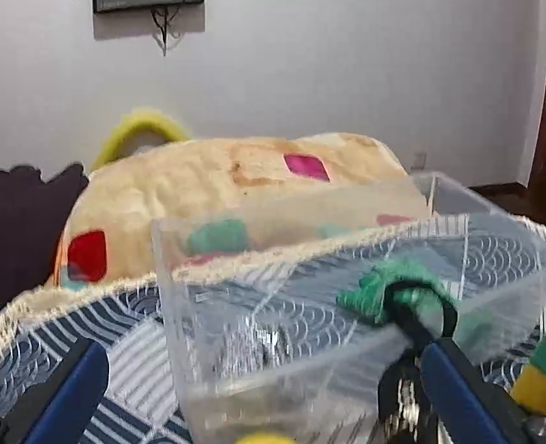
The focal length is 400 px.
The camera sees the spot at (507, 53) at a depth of 174.3 centimetres.
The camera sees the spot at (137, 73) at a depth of 134.6 centimetres.
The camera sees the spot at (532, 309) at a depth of 22.4 centimetres.
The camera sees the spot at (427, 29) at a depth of 157.5 centimetres.
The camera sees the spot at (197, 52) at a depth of 137.7 centimetres.
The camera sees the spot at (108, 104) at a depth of 136.3 centimetres.
